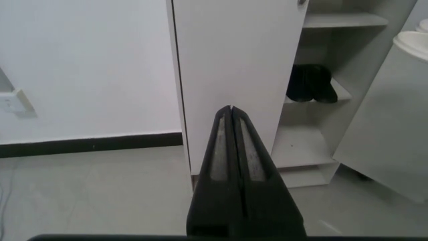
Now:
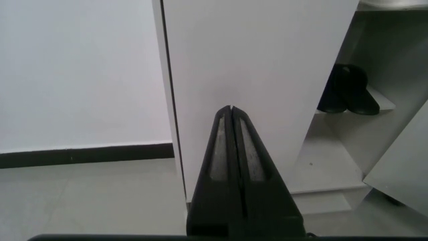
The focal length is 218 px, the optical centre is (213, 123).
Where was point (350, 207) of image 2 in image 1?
[325, 181]
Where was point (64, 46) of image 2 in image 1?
[93, 54]
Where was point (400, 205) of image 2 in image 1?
[367, 179]
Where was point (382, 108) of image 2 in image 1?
[340, 98]
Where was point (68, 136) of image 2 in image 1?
[92, 128]
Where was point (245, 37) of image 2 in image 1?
[231, 49]
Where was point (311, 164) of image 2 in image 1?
[291, 145]
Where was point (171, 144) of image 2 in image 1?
[180, 134]
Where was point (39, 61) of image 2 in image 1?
[73, 66]
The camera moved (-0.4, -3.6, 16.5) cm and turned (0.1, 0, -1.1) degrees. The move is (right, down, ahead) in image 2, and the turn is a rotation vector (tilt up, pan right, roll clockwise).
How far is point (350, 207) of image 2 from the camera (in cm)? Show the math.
In image 1: (325, 181)
Lens distortion: small
Corrected for the turn = (325, 181) rotated by (-0.1, 0, 1.1) degrees = (324, 184)
Parallax in x = 324 − 350 = -26 px
Pixels from centre = 324 − 213 = 111 px
Depth = (focal length × move right − pixels from centre × move ahead) ÷ parallax = (218 × (-0.4) − 111 × 16.5) ÷ (-26) = (-87.2 − 1831.5) ÷ (-26) = -1918.7 ÷ (-26) = 73.8 cm
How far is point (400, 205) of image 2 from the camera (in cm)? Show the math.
In image 1: (367, 179)
Lens distortion: small
Corrected for the turn = (367, 179) rotated by (-0.1, 0, 1.1) degrees = (366, 182)
Parallax in x = 366 − 400 = -34 px
Pixels from centre = 366 − 213 = 153 px
Depth = (focal length × move right − pixels from centre × move ahead) ÷ parallax = (218 × (-0.4) − 153 × 16.5) ÷ (-34) = (-87.2 − 2524.5) ÷ (-34) = -2611.7 ÷ (-34) = 76.8 cm
